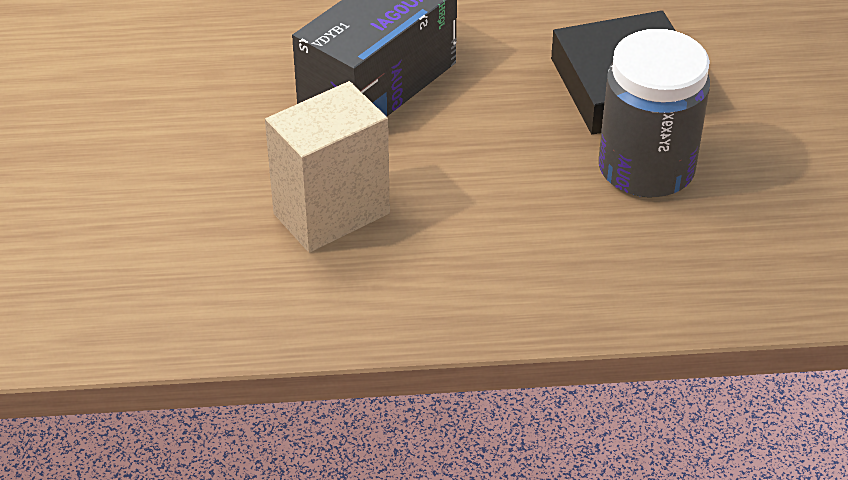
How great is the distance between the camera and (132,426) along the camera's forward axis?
178.4cm

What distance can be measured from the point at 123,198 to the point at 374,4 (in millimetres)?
240

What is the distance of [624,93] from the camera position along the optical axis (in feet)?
3.634

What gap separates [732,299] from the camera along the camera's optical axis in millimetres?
1095

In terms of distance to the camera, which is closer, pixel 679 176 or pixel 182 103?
pixel 679 176

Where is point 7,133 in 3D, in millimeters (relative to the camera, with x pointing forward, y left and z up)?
(1214, 318, 81)

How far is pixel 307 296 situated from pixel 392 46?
0.693ft

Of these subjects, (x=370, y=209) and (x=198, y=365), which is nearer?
(x=198, y=365)

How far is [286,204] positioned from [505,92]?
0.224 meters

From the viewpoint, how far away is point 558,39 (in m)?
1.247

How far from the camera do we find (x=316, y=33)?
1.185 meters

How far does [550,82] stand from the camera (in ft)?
4.123

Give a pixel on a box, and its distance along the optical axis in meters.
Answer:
(376,49), 1.172 meters

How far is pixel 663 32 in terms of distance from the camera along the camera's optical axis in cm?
112.9

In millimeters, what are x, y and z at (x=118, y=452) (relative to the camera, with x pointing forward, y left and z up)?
(1758, 338, -235)

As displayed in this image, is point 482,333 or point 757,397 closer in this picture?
point 482,333

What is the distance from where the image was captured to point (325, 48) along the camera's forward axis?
117.2 centimetres

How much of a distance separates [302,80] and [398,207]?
0.437 ft
